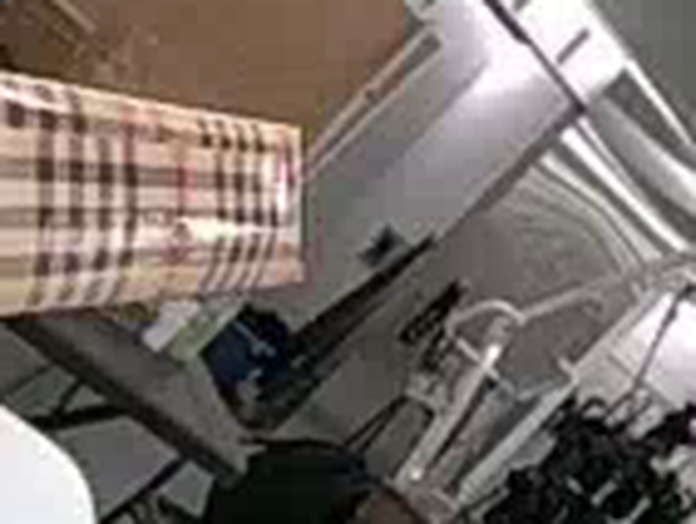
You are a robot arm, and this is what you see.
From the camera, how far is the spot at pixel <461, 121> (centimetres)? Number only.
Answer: 487.4
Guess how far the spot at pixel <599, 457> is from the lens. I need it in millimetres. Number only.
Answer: 3037
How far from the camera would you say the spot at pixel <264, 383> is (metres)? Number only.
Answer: 5.030
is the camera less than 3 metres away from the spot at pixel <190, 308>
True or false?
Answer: True.
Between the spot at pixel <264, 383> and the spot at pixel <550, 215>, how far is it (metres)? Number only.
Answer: 1.534
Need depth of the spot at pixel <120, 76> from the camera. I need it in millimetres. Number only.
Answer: 1849
